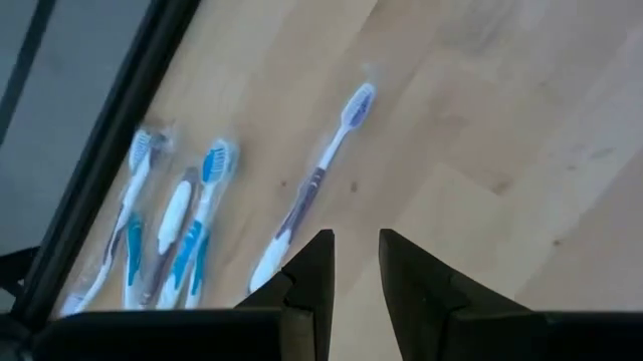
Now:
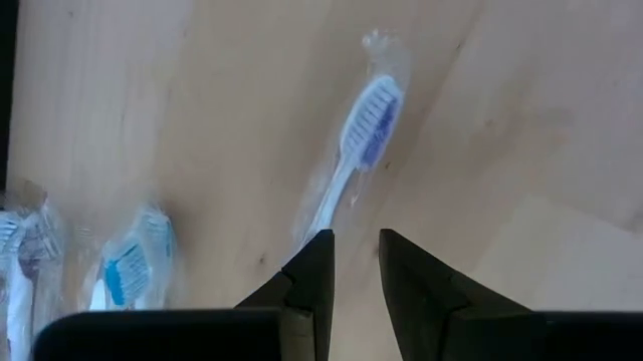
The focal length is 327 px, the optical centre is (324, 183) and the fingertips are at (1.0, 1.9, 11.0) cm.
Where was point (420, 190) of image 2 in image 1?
[381, 148]
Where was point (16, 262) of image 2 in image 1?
[147, 153]
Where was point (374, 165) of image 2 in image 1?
[356, 126]
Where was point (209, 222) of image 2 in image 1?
[259, 153]
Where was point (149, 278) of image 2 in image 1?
[220, 177]
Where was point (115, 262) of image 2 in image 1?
[212, 155]
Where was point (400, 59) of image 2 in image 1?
[378, 75]
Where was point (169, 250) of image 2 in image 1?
[230, 167]
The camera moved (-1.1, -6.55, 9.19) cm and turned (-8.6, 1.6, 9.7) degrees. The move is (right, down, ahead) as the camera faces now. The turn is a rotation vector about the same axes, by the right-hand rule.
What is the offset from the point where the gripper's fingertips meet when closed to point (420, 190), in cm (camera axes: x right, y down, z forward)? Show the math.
In image 1: (381, 148)
Lens distortion: small
Without the rotation = (381, 148) rotated by (8.6, -1.6, -9.7) degrees = (362, 89)
Parallax in y = 89 - 190 = -101 px
Pixels from centre = 89 - 183 = -94 px
Depth = (focal length * move down - pixels from centre * move ahead) / parallax = (327 * (-6.55) - (-94) * 9.19) / (-101) = (-2141.85 - (-863.86)) / (-101) = -1277.99 / (-101) = 12.7 cm
Right of the camera = (x - centre x) * depth / focal length = (420 - 324) * 12.7 / 327 = 3.7 cm
Down from the camera = (y - centre y) * depth / focal length = (190 - 183) * 12.7 / 327 = 0.3 cm
From the fingertips = (right, down, depth) - fingertips = (3.7, 0.3, 12.7) - (1.0, 1.9, 11.0) = (2.7, -1.6, 1.7) cm
Would closing now pinch that exact spot? no
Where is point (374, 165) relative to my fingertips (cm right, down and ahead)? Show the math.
In image 1: (356, 126)
Lens distortion: small
Without the rotation = (356, 126) rotated by (8.6, -1.6, -9.7) degrees = (333, 70)
Parallax in y = 70 - 165 = -95 px
Pixels from centre = 70 - 183 = -113 px
Depth = (focal length * move down - pixels from centre * move ahead) / parallax = (327 * (-6.55) - (-113) * 9.19) / (-95) = (-2141.85 - (-1038.47)) / (-95) = -1103.38 / (-95) = 11.6 cm
Right of the camera = (x - centre x) * depth / focal length = (374 - 324) * 11.6 / 327 = 1.8 cm
Down from the camera = (y - centre y) * depth / focal length = (165 - 183) * 11.6 / 327 = -0.6 cm
From the fingertips = (right, down, depth) - fingertips = (1.8, -0.6, 11.6) - (1.0, 1.9, 11.0) = (0.8, -2.5, 0.6) cm
Would closing now pinch that exact spot? no
